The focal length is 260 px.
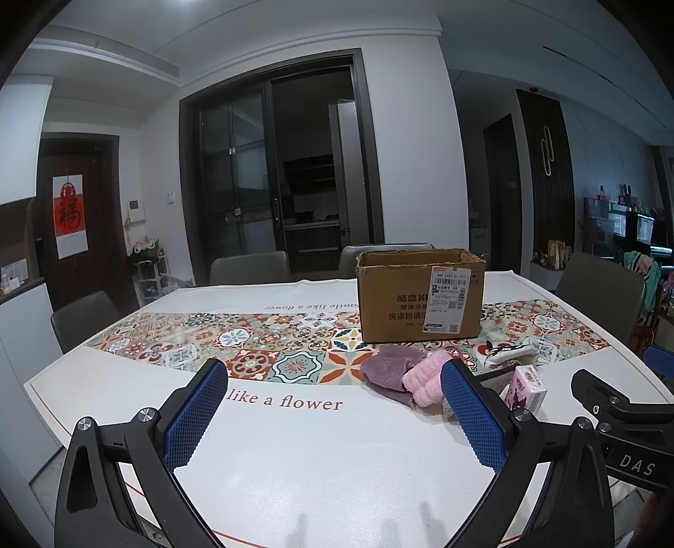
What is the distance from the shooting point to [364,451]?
0.252m

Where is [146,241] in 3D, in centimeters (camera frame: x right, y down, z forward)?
(-171.0, -41.5, 189.4)

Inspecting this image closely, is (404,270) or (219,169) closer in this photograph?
(404,270)

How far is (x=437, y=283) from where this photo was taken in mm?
425

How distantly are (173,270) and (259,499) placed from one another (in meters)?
2.303

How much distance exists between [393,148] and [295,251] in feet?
8.218

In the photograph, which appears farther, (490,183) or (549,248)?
(490,183)

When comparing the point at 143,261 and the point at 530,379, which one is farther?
the point at 143,261

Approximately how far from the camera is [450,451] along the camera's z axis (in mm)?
228

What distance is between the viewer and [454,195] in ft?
4.932

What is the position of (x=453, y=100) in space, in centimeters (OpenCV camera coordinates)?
(81.6, -127.0, 128.5)

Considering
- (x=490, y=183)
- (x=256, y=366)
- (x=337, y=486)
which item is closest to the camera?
(x=337, y=486)

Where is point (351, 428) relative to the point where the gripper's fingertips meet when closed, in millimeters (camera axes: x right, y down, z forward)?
(22, 142, 160)

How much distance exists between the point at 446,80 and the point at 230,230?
6.617 feet

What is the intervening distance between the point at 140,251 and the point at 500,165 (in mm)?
4181

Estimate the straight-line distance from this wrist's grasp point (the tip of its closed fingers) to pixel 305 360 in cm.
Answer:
34.4

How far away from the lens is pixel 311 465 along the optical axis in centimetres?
23.8

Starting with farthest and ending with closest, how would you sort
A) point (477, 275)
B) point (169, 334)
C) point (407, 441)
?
point (169, 334), point (477, 275), point (407, 441)

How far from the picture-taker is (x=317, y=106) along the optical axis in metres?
2.286

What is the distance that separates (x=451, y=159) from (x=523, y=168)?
60.34 inches

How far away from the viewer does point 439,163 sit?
1456 millimetres

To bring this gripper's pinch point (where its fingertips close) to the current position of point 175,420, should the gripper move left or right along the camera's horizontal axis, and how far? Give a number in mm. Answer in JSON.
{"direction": "left", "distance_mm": 53}

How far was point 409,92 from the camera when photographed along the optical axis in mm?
1323

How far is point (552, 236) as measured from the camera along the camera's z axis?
204.2cm

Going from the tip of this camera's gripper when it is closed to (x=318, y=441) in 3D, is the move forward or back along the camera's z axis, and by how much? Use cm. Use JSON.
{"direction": "forward", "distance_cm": 14.2}

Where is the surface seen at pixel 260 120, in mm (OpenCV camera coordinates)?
(-568, -1279, 1639)

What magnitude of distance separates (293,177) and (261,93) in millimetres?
2104
